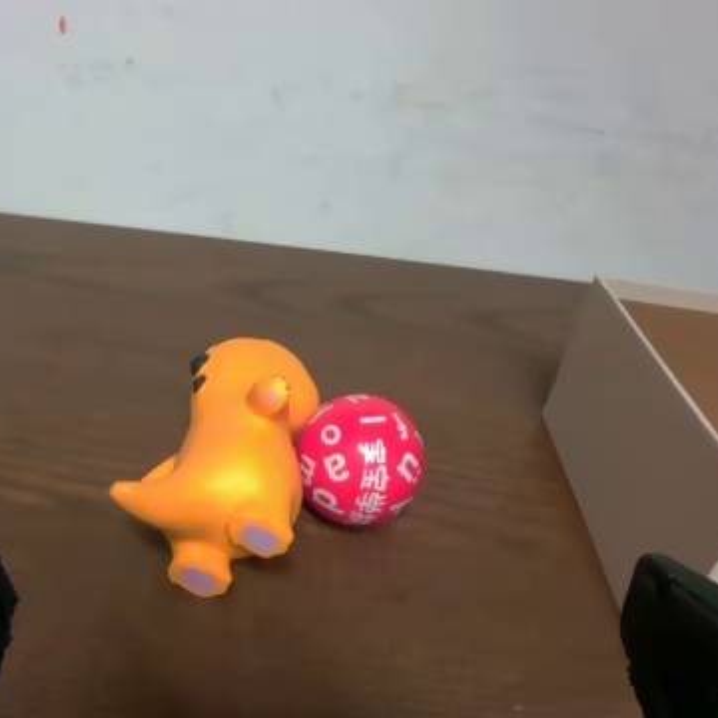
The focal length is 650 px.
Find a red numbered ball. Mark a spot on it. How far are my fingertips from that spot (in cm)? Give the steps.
Where the fingertips would meet: at (300, 591), depth ~ 9.5 cm
Red numbered ball: at (361, 449), depth ~ 29.1 cm
Forward = object depth - fingertip depth = 29.1 - 9.5 = 19.6 cm
Right of the fingertips ~ 2.5 cm
Down from the fingertips ~ 0.6 cm
Distance = sqrt(forward**2 + right**2 + down**2) = sqrt(19.6**2 + 2.5**2 + 0.6**2) = 19.8 cm
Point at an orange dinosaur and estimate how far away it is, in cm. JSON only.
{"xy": [218, 497], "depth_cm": 25.3}
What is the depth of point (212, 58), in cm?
52.5
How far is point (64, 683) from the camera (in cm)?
24.2
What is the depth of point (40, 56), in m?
0.53
